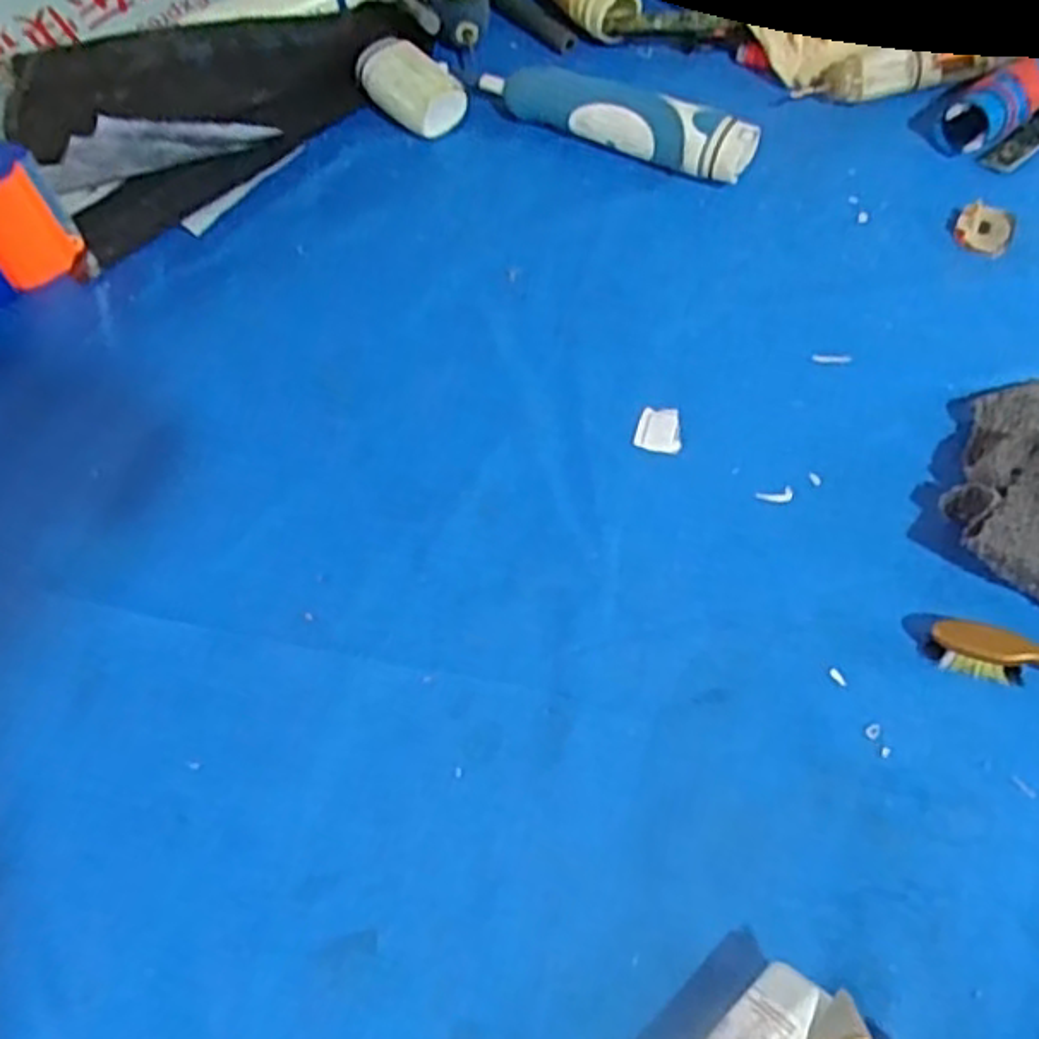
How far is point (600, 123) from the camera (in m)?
0.473
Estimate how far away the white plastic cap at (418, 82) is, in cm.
50.9
